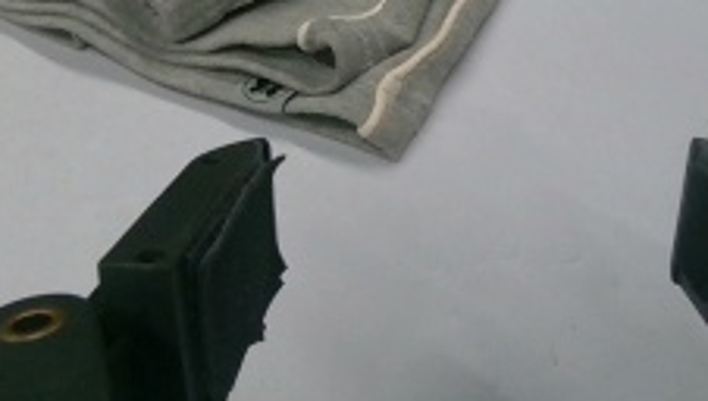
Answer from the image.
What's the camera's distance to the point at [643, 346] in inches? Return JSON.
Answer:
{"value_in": 5.3}
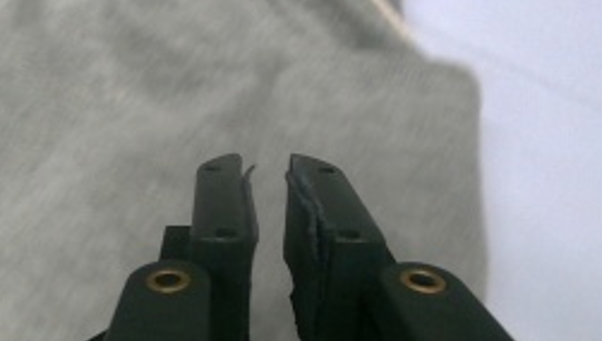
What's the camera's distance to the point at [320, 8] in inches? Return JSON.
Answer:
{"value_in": 7.9}
